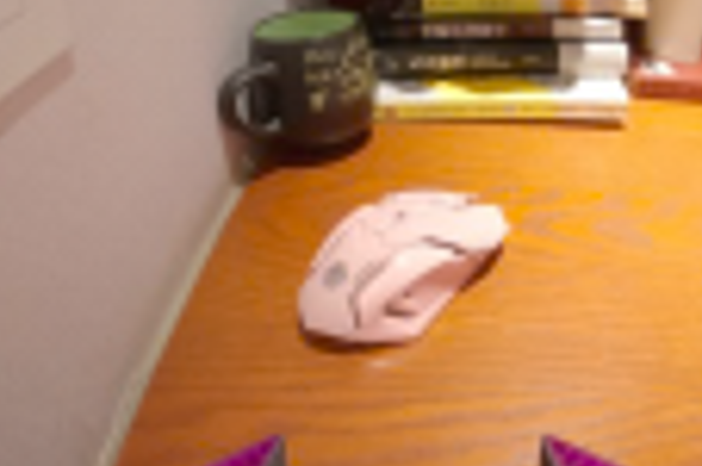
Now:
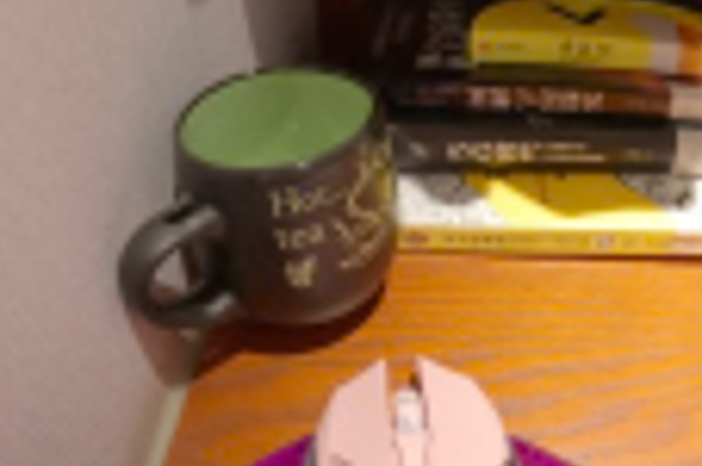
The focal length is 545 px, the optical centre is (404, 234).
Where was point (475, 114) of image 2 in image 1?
[425, 41]
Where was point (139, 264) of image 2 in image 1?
[233, 86]
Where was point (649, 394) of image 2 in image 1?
[533, 182]
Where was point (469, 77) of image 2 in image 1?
[422, 21]
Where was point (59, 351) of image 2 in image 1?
[189, 114]
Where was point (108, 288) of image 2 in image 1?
[210, 112]
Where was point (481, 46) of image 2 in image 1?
[429, 2]
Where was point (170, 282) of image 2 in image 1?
[241, 122]
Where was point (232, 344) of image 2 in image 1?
[274, 168]
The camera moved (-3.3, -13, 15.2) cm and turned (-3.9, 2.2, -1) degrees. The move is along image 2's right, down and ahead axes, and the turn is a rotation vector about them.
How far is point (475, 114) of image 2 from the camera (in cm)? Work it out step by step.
Match in image 1: (425, 41)
Lens distortion: too large to triangulate
Depth ≈ 27.7 cm
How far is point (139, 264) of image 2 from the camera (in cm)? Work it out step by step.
Match in image 1: (233, 86)
Lens distortion: too large to triangulate
Depth ≈ 16.8 cm
